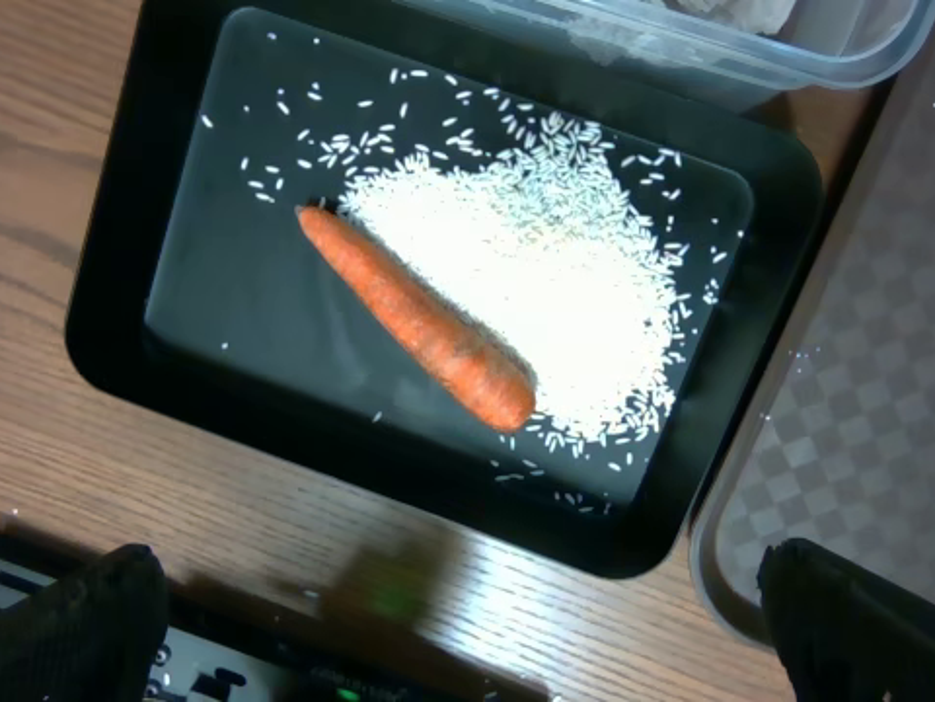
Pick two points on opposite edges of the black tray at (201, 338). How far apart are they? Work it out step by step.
Physical size ≈ 28.0 cm
Edges: (112, 143), (755, 378)
Apparent size = √((755 - 112)² + (378 - 143)²) = 685 px
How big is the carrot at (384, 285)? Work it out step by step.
Physical size ≈ 13.5 cm
Edges: (301, 207), (525, 418)
Apparent size = √((525 - 301)² + (418 - 207)²) = 308 px
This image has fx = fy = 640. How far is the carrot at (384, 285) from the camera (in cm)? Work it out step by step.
Depth = focal length × physical size / apparent size = 640 × 13.5 / 308 = 28.1 cm
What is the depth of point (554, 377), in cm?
28.8
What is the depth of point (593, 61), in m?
0.246
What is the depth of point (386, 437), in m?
0.301
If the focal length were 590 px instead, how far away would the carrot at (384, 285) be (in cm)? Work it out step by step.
Depth = focal length × physical size / apparent size = 590 × 13.5 / 308 = 25.9 cm
